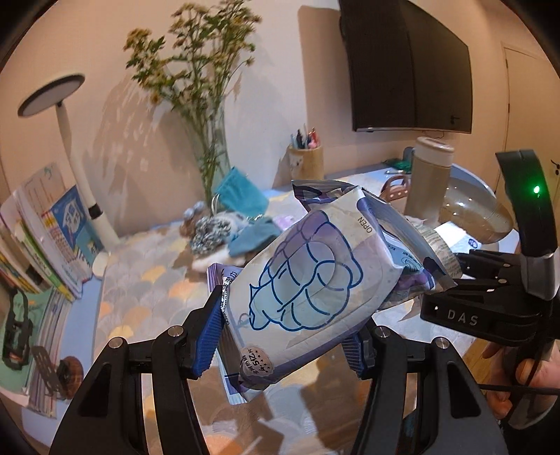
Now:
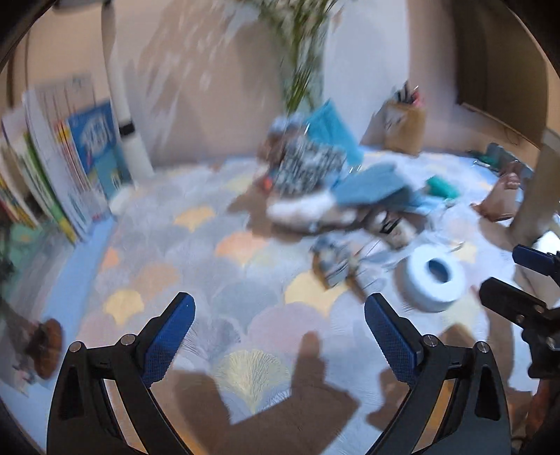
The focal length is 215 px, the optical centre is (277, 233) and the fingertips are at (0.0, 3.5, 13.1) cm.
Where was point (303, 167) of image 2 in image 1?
[206, 236]
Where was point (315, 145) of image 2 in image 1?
[212, 220]
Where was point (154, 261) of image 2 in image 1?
[134, 306]
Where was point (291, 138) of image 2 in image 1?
[198, 218]
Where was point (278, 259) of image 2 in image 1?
[204, 293]
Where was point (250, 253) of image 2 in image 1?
[188, 292]
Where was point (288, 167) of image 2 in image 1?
[198, 238]
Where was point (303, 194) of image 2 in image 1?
[209, 252]
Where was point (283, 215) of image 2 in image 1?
[200, 267]
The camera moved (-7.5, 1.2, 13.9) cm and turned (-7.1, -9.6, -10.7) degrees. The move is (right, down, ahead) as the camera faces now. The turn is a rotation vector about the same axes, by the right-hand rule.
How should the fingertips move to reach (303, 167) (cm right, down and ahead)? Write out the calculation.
In image 1: (206, 236)
Lens distortion: too large to triangulate
Depth ≈ 19.4 cm
Right of the camera ≈ 2.5 cm
Down from the camera ≈ -6.2 cm
Offset = (right, down, depth) − fingertips = (2.5, -6.2, 19.4) − (0.0, 3.5, 13.1) = (2.5, -9.7, 6.3) cm
Between the fingers? no
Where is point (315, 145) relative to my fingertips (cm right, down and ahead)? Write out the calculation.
In image 1: (212, 220)
Lens distortion: too large to triangulate
Depth ≈ 20.2 cm
Right of the camera ≈ 3.8 cm
Down from the camera ≈ -8.9 cm
Offset = (right, down, depth) − fingertips = (3.8, -8.9, 20.2) − (0.0, 3.5, 13.1) = (3.8, -12.4, 7.1) cm
Between the fingers? no
